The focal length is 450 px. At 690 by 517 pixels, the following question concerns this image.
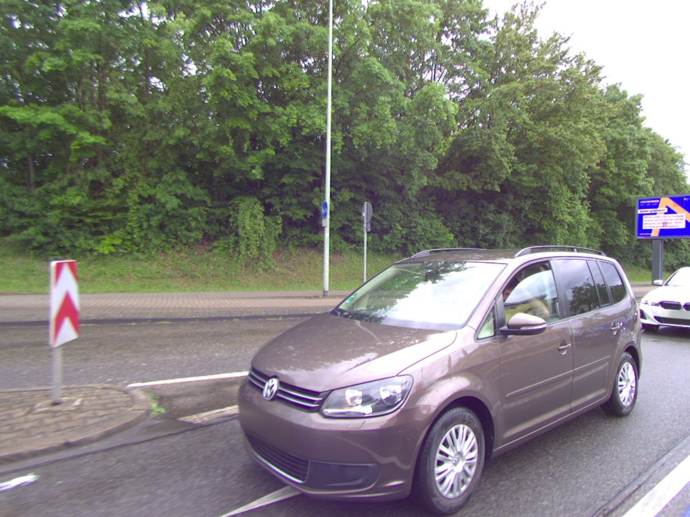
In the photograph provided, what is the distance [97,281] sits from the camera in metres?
16.5

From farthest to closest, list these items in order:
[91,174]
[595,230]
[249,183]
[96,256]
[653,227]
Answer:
[595,230] → [653,227] → [249,183] → [96,256] → [91,174]

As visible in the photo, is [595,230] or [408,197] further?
[595,230]

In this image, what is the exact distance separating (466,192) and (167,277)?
58.1 ft

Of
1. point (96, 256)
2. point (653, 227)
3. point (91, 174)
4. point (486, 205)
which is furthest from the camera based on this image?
point (653, 227)

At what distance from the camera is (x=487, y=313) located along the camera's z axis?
4.33 m

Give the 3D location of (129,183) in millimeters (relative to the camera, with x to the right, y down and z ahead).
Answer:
(-8329, -2802, 17790)

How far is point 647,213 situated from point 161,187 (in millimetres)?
29838

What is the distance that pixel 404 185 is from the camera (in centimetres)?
2398

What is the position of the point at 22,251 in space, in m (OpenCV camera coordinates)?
(-11.80, -0.26, 16.96)

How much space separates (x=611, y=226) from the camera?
34.8 metres

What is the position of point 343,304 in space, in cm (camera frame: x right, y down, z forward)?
(-1, 41, 413)

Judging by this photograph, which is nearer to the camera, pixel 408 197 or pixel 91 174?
pixel 91 174

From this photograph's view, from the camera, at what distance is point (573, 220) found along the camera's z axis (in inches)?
1065

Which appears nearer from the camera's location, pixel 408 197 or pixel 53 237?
pixel 53 237

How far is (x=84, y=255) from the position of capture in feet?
57.0

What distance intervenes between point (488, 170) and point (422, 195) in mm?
4844

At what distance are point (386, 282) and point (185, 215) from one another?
15.8 metres

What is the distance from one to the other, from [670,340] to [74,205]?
722 inches

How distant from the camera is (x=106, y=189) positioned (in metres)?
16.4

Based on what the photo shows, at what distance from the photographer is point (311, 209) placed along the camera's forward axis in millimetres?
20930

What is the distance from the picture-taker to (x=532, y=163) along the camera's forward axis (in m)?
22.3

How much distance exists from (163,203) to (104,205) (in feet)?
6.73
